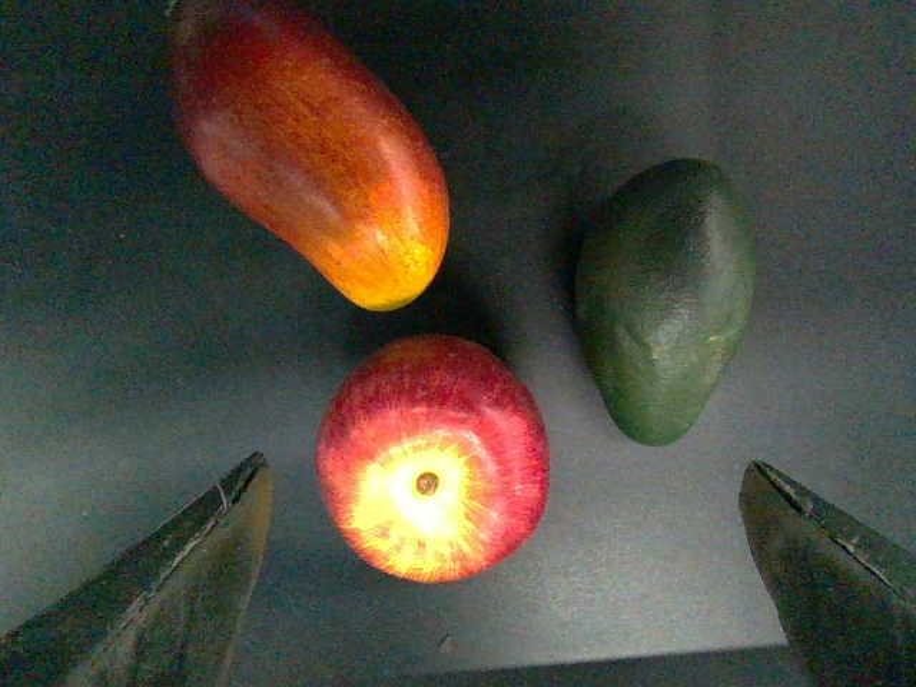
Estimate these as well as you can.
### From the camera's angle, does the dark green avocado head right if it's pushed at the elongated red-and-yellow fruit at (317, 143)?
no

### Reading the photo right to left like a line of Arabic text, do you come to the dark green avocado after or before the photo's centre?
before

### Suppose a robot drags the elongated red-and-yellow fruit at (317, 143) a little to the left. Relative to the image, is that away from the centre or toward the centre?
away from the centre

